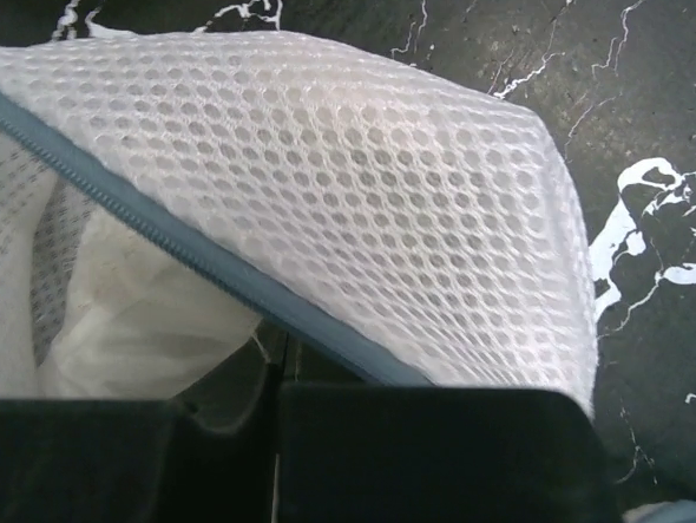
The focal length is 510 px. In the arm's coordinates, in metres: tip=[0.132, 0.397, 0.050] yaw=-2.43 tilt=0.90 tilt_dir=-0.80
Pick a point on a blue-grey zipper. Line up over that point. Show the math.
Blue-grey zipper: pixel (224, 269)
Going straight down, the gripper lands at: (301, 306)
Error right in the image ≈ -0.006 m
Error up in the image ≈ 0.013 m
Image right, in the arm's axes = (cos(yaw), sin(yaw)) = (cos(-2.43), sin(-2.43)) = (-0.757, -0.653)
Image up, in the arm's axes = (-sin(yaw), cos(yaw)) = (0.653, -0.757)
Move = error right × image right + error up × image up = -0.006 × (-0.757, -0.653) + 0.013 × (0.653, -0.757) = (0.013, -0.006) m
Target = tip + move = (0.132, 0.397) + (0.013, -0.006) = (0.145, 0.391) m
Length of the move = √(0.013² + (-0.006)²) = 0.014 m
Lined up before the move (within 0.02 m)? 0.014 < 0.02, so yes
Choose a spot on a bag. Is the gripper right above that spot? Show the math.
Bag: pixel (349, 187)
Going straight down, the gripper lands at: (301, 306)
Error right in the image ≈ 0.016 m
Error up in the image ≈ 0.028 m
Image right, in the arm's axes = (cos(yaw), sin(yaw)) = (cos(-2.43), sin(-2.43)) = (-0.757, -0.653)
Image up, in the arm's axes = (-sin(yaw), cos(yaw)) = (0.653, -0.757)
Move = error right × image right + error up × image up = 0.016 × (-0.757, -0.653) + 0.028 × (0.653, -0.757) = (0.006, -0.032) m
Target = tip + move = (0.132, 0.397) + (0.006, -0.032) = (0.138, 0.365) m
Length of the move = √(0.006² + (-0.032)²) = 0.033 m
Lined up (within 0.02 m)? 0.033 ≥ 0.02, so no
